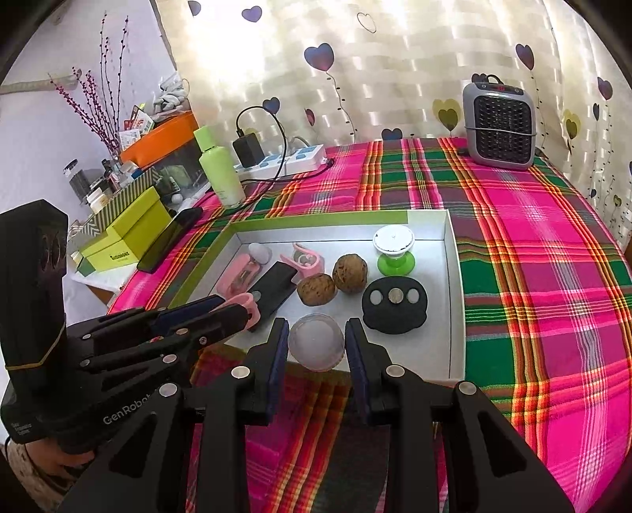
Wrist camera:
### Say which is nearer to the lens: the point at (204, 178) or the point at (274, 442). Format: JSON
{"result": "point at (274, 442)"}

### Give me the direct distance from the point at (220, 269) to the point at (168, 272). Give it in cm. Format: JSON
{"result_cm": 12.7}

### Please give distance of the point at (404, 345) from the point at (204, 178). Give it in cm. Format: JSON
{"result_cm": 64.3}

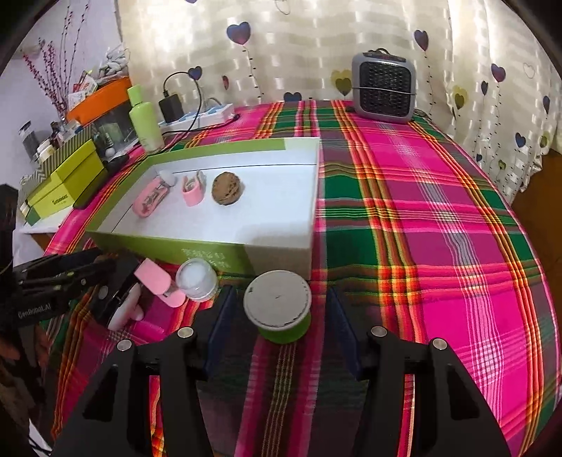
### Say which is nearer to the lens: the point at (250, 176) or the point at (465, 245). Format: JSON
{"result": "point at (465, 245)"}

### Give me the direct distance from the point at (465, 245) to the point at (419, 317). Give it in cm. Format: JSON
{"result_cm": 8.7}

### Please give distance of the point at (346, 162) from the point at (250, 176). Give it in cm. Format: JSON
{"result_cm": 11.2}

